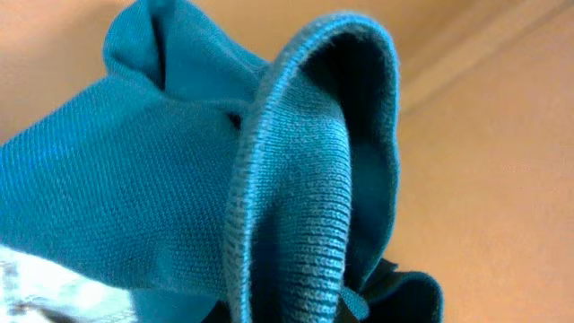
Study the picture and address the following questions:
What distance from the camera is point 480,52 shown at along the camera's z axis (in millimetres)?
276

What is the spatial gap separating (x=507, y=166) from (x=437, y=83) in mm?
105

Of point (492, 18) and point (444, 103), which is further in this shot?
point (444, 103)

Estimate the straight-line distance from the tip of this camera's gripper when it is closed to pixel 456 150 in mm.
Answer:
281

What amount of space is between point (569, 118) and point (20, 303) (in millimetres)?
433

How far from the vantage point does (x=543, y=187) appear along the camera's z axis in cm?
25.5

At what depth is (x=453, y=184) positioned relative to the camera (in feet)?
1.016

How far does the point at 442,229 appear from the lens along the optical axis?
1.056 feet

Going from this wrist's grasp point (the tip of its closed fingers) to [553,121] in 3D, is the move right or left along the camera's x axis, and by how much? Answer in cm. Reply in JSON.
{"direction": "right", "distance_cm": 23.0}

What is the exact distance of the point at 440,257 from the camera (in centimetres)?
32.6

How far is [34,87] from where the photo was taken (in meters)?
0.206

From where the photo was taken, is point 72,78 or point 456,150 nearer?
point 72,78

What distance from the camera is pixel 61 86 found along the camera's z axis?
0.697 feet

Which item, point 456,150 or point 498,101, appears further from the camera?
point 456,150

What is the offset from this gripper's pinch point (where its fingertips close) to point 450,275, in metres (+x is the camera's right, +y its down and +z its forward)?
(0.185, 0.093, 0.226)

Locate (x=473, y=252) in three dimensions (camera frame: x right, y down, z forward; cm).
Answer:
(19.8, 9.6, 30.1)

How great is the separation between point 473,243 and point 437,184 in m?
0.069

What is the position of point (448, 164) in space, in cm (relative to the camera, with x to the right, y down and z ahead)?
(17.7, 0.4, 31.1)

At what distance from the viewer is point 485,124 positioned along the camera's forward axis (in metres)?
0.282

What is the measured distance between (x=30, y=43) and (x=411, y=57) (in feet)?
1.026

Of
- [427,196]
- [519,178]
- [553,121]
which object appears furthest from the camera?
[427,196]

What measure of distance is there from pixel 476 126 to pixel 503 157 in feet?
0.123

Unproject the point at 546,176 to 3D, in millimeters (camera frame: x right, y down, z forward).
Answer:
(230, 14, 252)

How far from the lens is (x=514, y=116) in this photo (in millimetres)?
265

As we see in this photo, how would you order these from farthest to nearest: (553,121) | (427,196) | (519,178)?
1. (427,196)
2. (519,178)
3. (553,121)

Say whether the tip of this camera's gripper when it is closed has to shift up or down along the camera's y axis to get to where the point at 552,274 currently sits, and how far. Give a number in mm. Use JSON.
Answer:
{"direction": "down", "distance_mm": 67}

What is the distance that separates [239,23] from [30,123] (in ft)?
0.620
